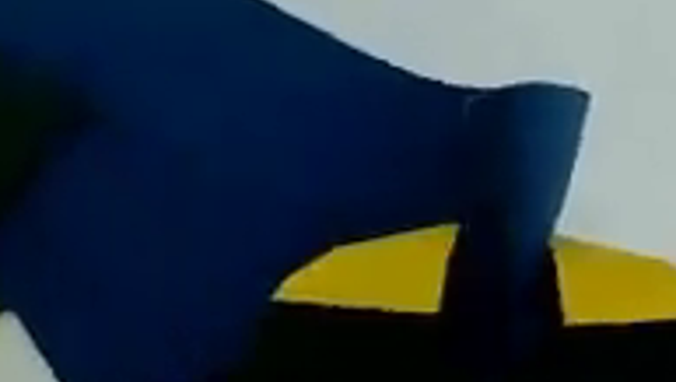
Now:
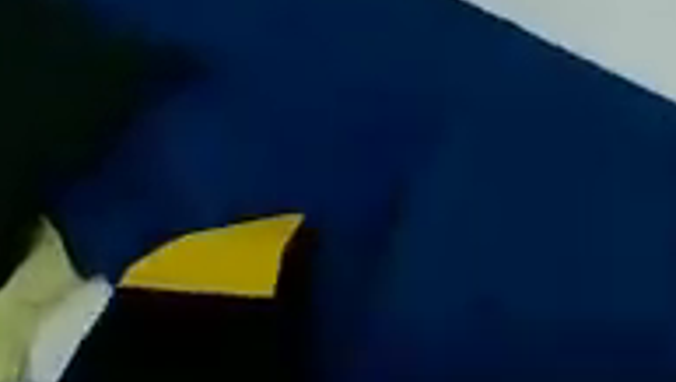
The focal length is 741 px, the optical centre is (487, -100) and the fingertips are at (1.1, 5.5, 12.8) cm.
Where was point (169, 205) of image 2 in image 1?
[76, 245]
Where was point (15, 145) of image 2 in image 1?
out of view
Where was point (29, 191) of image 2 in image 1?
out of view
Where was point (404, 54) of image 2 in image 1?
[289, 95]
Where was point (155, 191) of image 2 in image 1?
[63, 232]
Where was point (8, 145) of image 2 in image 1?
out of view
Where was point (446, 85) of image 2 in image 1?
[327, 125]
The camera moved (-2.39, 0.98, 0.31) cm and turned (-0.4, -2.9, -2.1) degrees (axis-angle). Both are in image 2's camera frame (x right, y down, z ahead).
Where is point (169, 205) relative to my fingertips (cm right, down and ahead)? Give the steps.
In image 1: (76, 245)
Lens distortion: too large to triangulate
Depth by eye ≈ 15.5 cm
Right of the camera ≈ -7.6 cm
Down from the camera ≈ 7.3 cm
Offset = (right, down, depth) - fingertips = (-7.6, 7.3, 15.5) - (1.1, 5.5, 12.8) = (-8.7, 1.8, 2.7) cm
If I closed now, would that point be between the fingertips? no
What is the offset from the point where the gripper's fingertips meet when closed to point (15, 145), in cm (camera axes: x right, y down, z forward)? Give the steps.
In image 1: out of view, so can't triangulate
Depth by eye ≈ 15.6 cm
Right of the camera ≈ -12.2 cm
Down from the camera ≈ 6.4 cm
Offset = (right, down, depth) - fingertips = (-12.2, 6.4, 15.6) - (1.1, 5.5, 12.8) = (-13.3, 0.9, 2.8) cm
If I closed now, would that point be between the fingertips? no
